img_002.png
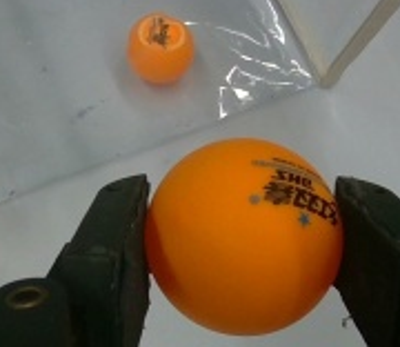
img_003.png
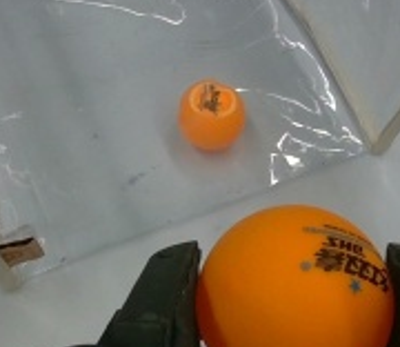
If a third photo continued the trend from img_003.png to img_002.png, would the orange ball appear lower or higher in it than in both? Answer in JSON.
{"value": "higher"}
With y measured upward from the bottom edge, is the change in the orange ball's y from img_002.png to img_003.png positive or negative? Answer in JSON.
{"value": "negative"}
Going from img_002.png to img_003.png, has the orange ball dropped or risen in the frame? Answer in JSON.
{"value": "dropped"}
